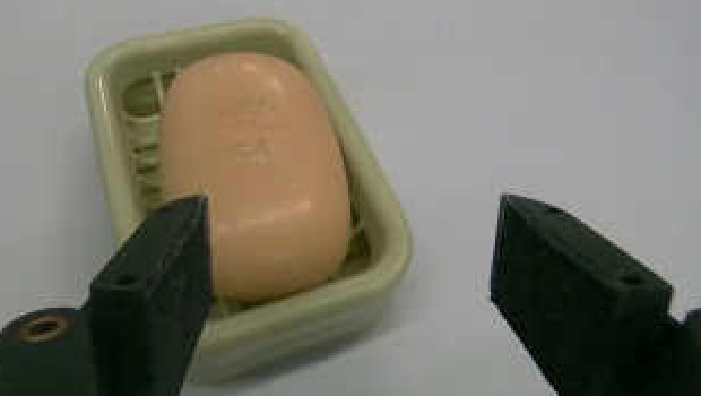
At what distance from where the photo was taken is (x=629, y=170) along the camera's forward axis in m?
0.226

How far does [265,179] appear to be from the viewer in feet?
0.469

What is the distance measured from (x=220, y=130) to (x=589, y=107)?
0.180 metres

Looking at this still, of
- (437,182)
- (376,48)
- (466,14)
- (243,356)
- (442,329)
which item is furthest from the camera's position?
(466,14)

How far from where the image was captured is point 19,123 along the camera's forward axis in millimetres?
185

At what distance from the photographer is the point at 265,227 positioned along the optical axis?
0.138 m

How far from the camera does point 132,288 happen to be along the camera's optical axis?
0.064 m

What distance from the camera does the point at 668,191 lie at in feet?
0.734

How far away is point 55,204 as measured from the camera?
170 millimetres

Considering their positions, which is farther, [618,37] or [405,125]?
[618,37]

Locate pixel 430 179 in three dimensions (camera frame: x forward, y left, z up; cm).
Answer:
(20.5, -3.2, 0.7)

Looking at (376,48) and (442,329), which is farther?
(376,48)

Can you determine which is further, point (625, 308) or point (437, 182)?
point (437, 182)

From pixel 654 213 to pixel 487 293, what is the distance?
8.7 cm

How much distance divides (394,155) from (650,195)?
110 mm

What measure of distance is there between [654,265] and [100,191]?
215 millimetres

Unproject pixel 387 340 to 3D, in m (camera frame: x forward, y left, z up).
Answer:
(0.167, -0.012, -0.048)

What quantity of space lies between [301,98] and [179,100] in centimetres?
4.0

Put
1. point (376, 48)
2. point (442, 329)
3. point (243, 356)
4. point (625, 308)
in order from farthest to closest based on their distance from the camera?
point (376, 48)
point (442, 329)
point (243, 356)
point (625, 308)

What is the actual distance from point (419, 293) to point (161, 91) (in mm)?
122

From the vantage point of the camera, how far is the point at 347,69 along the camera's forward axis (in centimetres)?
23.1

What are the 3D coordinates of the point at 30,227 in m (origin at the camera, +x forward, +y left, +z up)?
(0.164, 0.114, -0.011)

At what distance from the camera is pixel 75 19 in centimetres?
22.0
